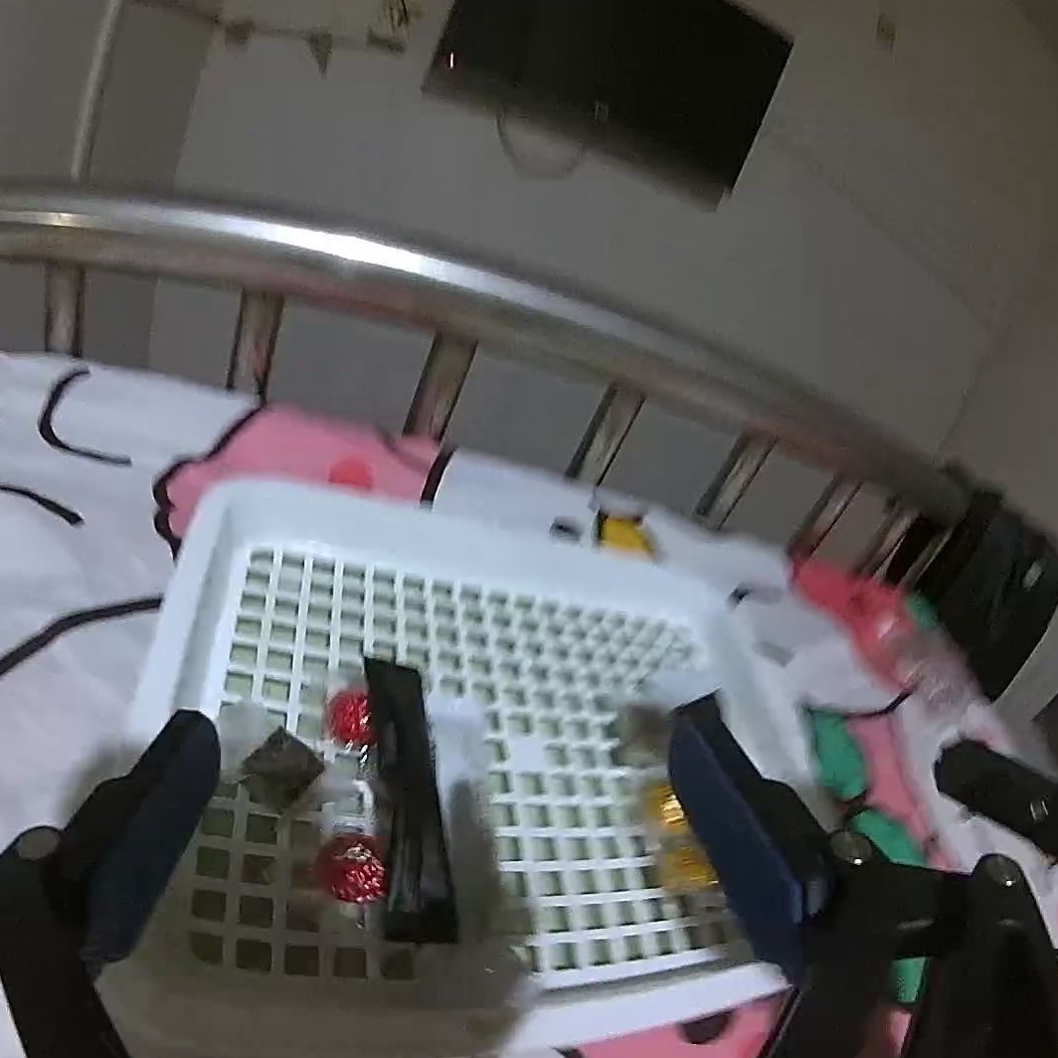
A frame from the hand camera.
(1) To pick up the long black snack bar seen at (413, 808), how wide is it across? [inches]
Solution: 0.9 inches
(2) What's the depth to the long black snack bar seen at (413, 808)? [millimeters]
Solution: 189 millimeters
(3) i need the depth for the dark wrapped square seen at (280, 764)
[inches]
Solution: 7.8 inches
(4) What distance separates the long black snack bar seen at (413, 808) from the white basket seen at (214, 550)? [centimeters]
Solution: 14.2 centimeters
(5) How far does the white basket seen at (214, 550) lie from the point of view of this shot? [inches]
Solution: 10.1 inches
